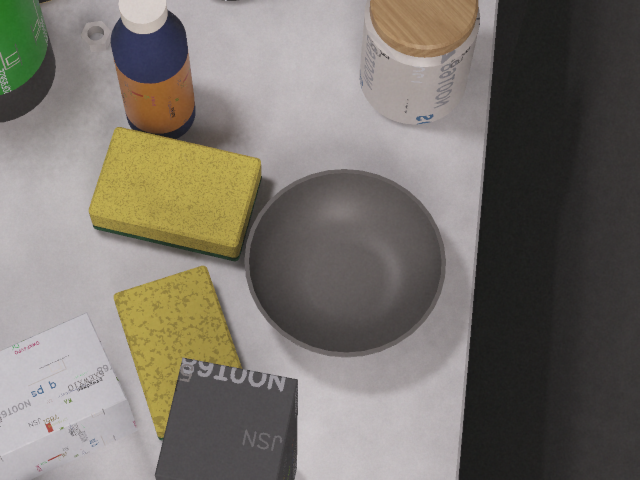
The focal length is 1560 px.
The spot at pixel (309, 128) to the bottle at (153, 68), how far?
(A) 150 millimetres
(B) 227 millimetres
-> A
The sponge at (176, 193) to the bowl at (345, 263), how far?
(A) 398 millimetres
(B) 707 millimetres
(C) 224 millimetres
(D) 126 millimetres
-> D
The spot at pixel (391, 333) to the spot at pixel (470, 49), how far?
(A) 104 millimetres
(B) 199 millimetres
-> B
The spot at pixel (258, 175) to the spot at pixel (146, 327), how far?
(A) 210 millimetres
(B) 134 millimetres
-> B
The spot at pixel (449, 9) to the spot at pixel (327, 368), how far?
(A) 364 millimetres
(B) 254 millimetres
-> B
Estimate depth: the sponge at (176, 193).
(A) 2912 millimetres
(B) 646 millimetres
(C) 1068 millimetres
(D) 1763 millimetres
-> C
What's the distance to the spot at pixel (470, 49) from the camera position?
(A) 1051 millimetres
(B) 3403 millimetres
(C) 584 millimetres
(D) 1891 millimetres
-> A
